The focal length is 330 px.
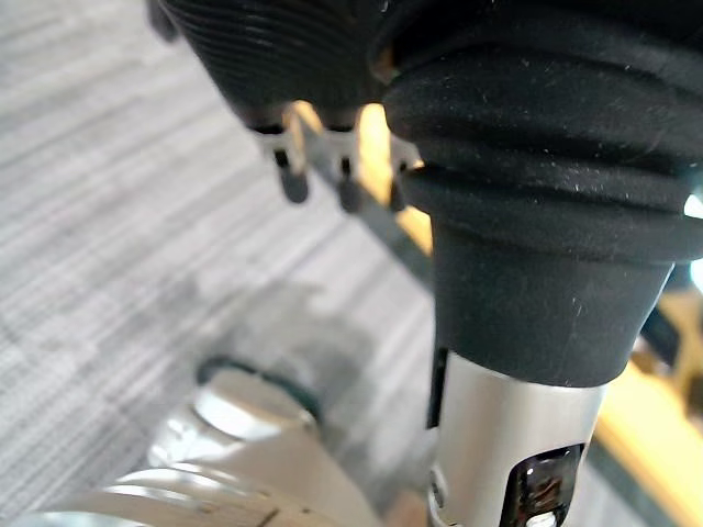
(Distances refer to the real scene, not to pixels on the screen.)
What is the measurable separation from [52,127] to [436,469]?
70.0cm

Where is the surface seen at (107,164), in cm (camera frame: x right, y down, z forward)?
(-40.1, -17.2, 52.7)

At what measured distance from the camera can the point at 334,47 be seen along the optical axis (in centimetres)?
8.0

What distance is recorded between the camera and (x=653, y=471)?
0.520 m

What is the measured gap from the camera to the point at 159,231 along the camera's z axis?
53.2cm

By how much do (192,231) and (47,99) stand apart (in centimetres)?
29.3

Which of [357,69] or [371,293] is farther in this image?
[371,293]

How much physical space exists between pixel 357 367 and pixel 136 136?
533mm

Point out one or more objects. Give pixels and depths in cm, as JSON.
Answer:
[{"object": "grey floor", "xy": [111, 221], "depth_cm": 51.2}]

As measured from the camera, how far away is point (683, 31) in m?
0.063

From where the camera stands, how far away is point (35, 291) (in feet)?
1.503

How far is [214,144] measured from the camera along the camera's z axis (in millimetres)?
593

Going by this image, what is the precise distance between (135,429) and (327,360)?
283 millimetres

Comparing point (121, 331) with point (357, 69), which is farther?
point (121, 331)

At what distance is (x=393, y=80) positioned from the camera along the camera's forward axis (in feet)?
0.249

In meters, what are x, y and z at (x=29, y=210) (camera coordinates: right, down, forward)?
(-0.478, -0.091, 0.477)

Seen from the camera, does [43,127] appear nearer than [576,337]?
No

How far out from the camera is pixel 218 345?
0.521 meters
